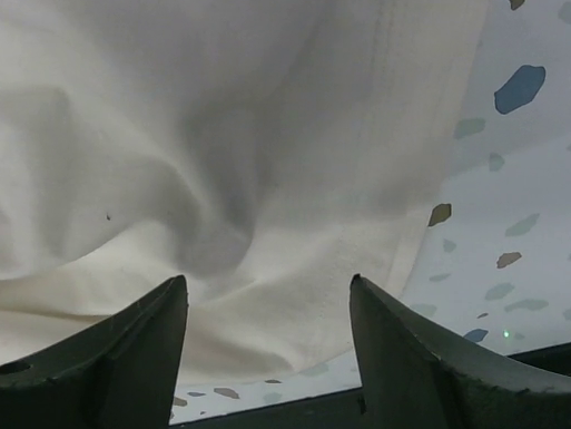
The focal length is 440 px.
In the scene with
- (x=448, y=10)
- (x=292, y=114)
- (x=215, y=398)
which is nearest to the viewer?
(x=448, y=10)

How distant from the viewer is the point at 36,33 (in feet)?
0.388

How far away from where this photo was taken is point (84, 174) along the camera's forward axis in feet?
0.503

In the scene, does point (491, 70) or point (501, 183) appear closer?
point (491, 70)

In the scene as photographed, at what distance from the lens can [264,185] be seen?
15.7 cm

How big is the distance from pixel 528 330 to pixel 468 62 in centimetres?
16.1

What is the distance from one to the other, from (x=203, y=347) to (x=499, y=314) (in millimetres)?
152

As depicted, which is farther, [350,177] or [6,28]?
[350,177]

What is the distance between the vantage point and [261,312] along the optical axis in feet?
0.697

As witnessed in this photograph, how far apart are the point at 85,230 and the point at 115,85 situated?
0.066m

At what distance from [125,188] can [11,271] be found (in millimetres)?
68

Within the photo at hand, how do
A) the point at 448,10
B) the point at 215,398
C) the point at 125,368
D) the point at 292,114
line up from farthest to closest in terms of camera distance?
the point at 215,398
the point at 292,114
the point at 448,10
the point at 125,368

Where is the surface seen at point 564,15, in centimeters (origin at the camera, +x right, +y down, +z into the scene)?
(7.2, -5.1, 11.6)

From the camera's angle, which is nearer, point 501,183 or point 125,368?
point 125,368

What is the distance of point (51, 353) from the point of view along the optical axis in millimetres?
79

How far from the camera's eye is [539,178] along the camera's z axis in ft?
0.506

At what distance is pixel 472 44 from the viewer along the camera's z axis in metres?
0.121

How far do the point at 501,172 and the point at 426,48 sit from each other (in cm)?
5.6

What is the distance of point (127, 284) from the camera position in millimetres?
193

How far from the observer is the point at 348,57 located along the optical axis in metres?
0.124

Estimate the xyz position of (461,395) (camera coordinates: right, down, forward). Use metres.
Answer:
(0.026, 0.026, 0.063)

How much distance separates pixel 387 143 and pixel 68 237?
126mm

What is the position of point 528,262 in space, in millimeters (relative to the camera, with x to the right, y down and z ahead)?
(103, 20, 187)
